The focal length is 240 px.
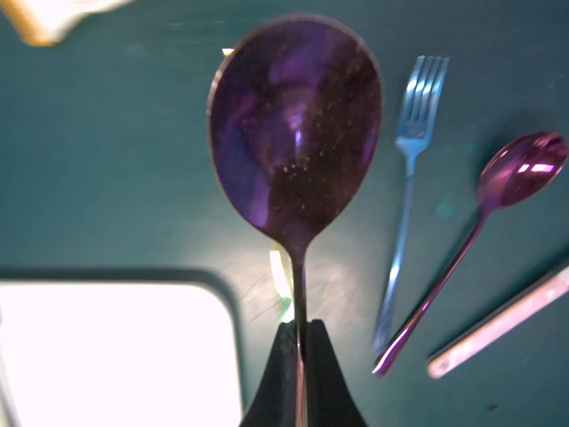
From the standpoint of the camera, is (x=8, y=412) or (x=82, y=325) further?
(x=8, y=412)

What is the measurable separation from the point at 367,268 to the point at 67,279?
0.914 feet

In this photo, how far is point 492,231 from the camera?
17.3cm

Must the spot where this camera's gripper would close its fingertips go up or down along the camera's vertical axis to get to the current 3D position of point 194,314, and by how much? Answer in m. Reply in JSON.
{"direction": "down", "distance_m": 0.036}

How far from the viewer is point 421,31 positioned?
0.156 metres

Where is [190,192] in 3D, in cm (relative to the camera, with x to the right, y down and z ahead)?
(-7.7, -1.6, 20.2)

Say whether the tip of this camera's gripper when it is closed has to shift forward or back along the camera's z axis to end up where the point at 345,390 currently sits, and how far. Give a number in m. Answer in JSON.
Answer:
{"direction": "back", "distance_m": 0.028}

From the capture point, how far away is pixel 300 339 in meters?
0.086

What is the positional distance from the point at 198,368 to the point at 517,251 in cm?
28.6

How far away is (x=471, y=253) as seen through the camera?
0.587 ft

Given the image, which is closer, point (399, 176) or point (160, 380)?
point (399, 176)

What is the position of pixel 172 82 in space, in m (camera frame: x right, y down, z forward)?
(-0.087, -0.095, 0.187)

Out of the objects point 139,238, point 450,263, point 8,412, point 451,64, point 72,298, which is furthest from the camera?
point 8,412

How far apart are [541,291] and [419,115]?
14.9 cm

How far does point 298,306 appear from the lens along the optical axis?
0.273 ft

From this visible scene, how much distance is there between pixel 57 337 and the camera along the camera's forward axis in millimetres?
252

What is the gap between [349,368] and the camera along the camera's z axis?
212 millimetres

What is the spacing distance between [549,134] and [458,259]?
0.094 m

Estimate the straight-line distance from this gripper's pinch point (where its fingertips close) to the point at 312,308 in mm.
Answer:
117

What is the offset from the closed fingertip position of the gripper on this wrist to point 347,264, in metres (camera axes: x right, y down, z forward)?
(0.043, -0.010, 0.100)

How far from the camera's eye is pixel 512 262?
0.175 metres

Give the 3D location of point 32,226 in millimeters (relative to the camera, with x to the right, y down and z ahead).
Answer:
(-233, 11, 231)

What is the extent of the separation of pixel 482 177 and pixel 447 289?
8.4cm

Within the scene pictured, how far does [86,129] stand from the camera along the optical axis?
205 mm

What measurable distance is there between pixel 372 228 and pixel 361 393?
142 mm

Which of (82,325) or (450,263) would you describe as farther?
(82,325)

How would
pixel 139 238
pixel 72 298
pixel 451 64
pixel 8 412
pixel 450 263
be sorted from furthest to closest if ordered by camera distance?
pixel 8 412 > pixel 72 298 > pixel 139 238 > pixel 450 263 > pixel 451 64
